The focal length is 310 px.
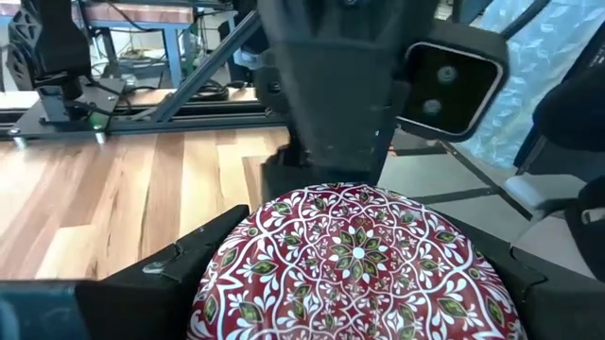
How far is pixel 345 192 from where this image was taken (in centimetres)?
7.9

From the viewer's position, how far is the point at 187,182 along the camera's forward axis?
1.465 feet

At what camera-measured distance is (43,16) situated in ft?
1.28

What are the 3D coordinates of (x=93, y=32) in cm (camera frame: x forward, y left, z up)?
(135.7, 94.8, 63.0)

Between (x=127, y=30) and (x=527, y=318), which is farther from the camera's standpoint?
(x=127, y=30)

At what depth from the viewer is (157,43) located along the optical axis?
2579mm

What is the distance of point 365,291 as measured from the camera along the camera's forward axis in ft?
0.20

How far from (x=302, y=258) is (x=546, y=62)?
228.5 cm

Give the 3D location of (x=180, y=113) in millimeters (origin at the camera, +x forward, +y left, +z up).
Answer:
(567, 231, 110)

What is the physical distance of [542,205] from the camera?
648mm

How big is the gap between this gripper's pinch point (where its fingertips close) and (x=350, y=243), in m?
0.04

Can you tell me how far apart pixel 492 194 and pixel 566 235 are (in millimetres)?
1650

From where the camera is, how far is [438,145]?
2404mm

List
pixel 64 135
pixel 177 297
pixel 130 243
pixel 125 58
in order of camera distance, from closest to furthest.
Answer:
1. pixel 177 297
2. pixel 130 243
3. pixel 64 135
4. pixel 125 58

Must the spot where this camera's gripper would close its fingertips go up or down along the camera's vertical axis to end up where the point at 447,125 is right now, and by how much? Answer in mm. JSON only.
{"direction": "up", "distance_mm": 43}

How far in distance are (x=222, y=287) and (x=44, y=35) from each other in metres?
0.52

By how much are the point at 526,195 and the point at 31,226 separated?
875 mm

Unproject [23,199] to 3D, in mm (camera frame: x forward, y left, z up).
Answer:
(391, 363, -35)

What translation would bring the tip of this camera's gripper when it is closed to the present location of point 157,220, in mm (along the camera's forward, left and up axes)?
(274, 195, -41)

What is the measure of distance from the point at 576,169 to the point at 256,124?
222.8cm

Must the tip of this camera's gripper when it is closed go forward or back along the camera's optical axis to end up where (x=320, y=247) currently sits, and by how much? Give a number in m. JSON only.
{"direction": "back", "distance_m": 0.042}

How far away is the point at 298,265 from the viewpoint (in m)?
0.07

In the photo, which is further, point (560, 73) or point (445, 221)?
point (560, 73)

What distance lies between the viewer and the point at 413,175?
6.740 feet

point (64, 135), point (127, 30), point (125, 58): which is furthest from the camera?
point (125, 58)

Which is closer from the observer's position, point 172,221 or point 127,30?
point 172,221
